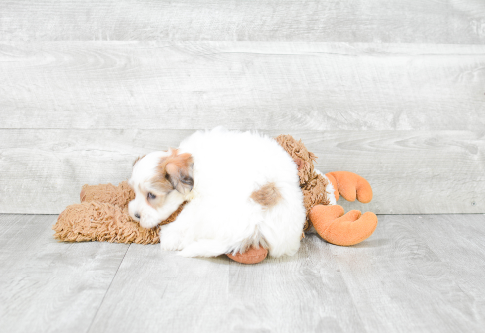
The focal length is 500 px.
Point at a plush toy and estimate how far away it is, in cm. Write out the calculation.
Position in the image: (315, 187)
Edge pixels: (57, 219), (371, 197)
Apparent size = √((371 − 57)² + (219 − 197)²) = 315 px
Physical size ≈ 45.5 cm
Distance from the camera = focal length × physical size / apparent size = 500 × 45.5 / 315 = 72.2 cm
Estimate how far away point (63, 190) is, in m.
0.824
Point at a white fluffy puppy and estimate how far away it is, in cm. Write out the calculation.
Position in the image: (220, 194)
Edge pixels: (130, 185), (302, 201)
Apparent size = √((302 − 130)² + (201 − 185)²) = 173 px
Physical size ≈ 23.1 cm
Distance from the camera = focal length × physical size / apparent size = 500 × 23.1 / 173 = 66.8 cm
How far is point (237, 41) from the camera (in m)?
0.781
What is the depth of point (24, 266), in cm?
65.7
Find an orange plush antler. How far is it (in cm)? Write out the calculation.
Position in the image: (342, 224)
Edge pixels: (310, 218), (374, 229)
Apparent size = √((374 − 310)² + (229 − 218)²) = 65 px
Physical size ≈ 9.4 cm
Distance from the camera = focal length × physical size / apparent size = 500 × 9.4 / 65 = 72.3 cm
